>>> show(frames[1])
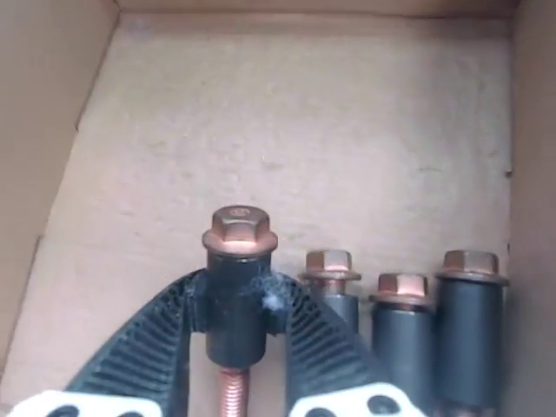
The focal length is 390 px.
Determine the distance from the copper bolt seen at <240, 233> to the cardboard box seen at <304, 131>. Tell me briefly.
80 mm or so.
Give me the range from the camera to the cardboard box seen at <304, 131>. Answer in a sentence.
I'd say 172 mm.
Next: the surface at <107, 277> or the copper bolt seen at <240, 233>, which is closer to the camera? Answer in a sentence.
I'd say the copper bolt seen at <240, 233>.
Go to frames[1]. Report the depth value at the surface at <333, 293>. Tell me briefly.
Roughly 131 mm.
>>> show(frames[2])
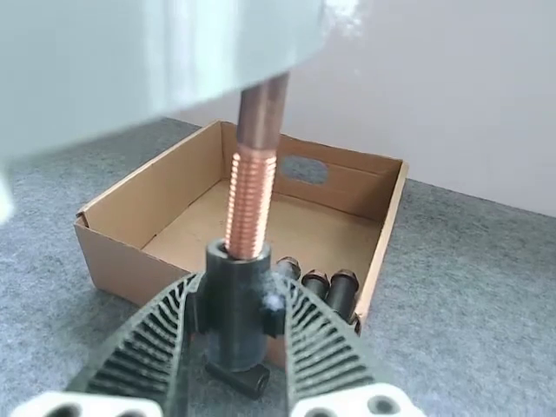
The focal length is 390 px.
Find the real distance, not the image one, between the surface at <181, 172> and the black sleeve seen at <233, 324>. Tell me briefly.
Roughly 262 mm in a straight line.
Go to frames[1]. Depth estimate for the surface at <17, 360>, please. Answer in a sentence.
Its depth is about 163 mm.
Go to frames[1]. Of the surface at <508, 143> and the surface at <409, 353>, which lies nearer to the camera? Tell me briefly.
the surface at <409, 353>
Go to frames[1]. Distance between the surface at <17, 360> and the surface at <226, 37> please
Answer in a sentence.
That's roughly 171 mm.
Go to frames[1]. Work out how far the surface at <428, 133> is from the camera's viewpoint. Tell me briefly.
Maybe 160 mm.
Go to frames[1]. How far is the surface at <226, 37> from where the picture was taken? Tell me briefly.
Roughly 194 mm from the viewpoint.
